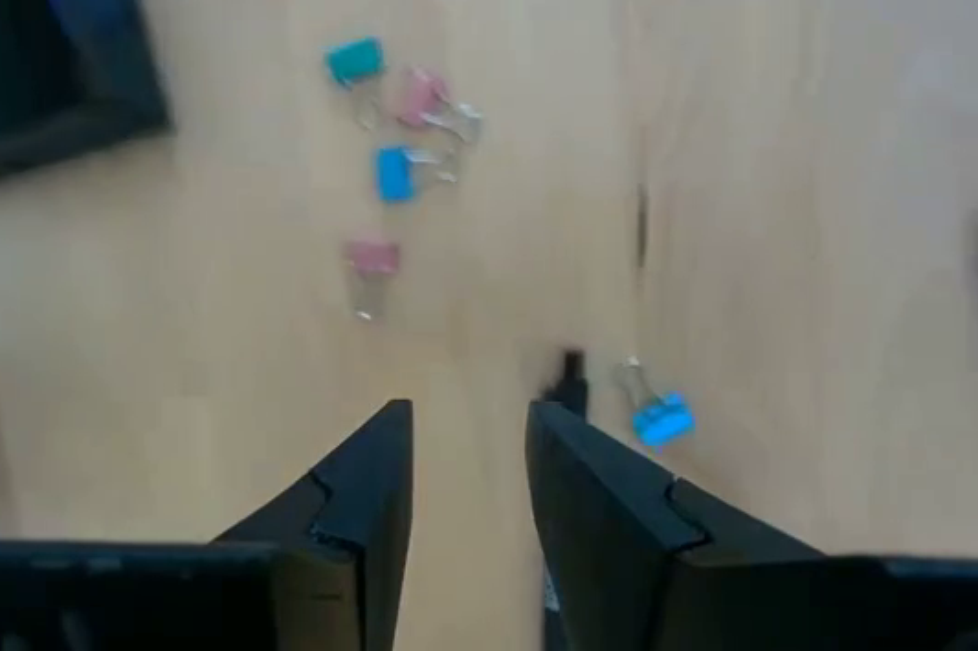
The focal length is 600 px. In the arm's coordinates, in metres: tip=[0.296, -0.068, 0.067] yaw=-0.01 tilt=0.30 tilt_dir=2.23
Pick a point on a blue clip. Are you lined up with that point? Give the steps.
Blue clip: pixel (661, 422)
Where the gripper would land: (486, 357)
Offset right in the picture ≈ 0.054 m
Offset up in the picture ≈ -0.019 m
Picture right, in the arm's axes = (cos(yaw), sin(yaw)) = (cos(-0.01), sin(-0.01)) = (1.000, -0.010)
Picture up, in the arm's axes = (-sin(yaw), cos(yaw)) = (0.010, 1.000)
Move = offset right · picture right + offset up · picture up = 0.054 · (1.000, -0.010) + (-0.019) · (0.010, 1.000) = (0.054, -0.020) m
Target = tip + move = (0.296, -0.068) + (0.054, -0.020) = (0.350, -0.088) m
Length of the move = √(0.054² + (-0.020)²) = 0.058 m
Lined up (within 0.02 m)? 0.058 ≥ 0.02, so no
